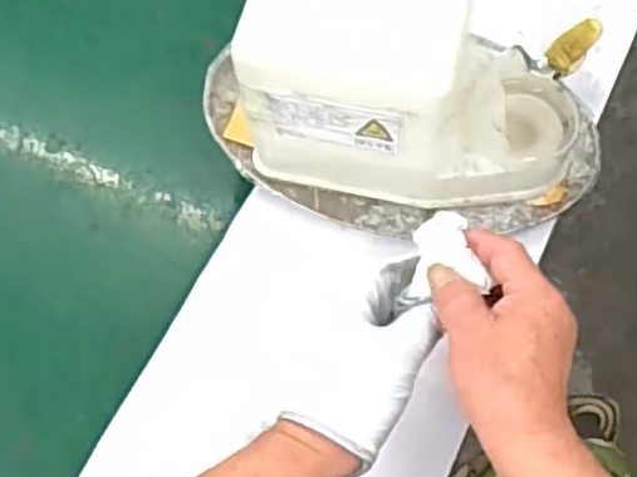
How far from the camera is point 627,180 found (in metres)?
1.498

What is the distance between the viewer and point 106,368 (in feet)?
2.274

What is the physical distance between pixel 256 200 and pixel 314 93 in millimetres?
161

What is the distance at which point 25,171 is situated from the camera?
781 millimetres

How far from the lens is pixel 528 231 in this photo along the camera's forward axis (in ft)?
2.064

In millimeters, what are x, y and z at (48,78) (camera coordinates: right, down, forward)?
(-265, -160, 822)

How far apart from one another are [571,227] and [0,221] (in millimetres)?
1051

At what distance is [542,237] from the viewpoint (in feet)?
2.094

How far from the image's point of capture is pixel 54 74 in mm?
823

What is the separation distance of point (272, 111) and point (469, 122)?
15.3 cm

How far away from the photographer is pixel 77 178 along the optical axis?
0.768 metres

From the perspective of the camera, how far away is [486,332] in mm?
429

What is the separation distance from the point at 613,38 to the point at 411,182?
0.280 metres

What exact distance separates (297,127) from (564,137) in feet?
0.713

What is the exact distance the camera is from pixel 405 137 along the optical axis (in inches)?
21.79

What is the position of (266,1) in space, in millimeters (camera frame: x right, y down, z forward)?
(-33, -161, 544)

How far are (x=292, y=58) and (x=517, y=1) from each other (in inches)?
12.82

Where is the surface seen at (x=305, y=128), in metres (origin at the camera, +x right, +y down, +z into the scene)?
(-0.007, -0.081, 0.585)
